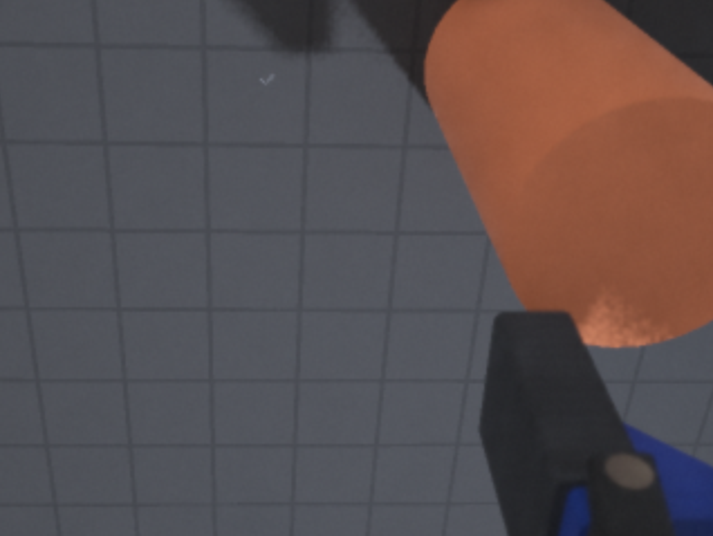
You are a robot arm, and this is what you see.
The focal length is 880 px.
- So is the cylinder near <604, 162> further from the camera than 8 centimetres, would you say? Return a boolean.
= True
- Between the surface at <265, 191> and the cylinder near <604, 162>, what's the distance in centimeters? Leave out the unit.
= 8.5
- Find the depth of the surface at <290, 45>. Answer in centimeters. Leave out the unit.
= 16.4
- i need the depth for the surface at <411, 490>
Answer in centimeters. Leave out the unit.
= 22.8
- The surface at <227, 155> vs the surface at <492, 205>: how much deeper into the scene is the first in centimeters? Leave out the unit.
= 5.4
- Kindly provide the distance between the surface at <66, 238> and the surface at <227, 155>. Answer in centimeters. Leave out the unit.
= 3.9
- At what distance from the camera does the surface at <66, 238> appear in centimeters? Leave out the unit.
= 18.1
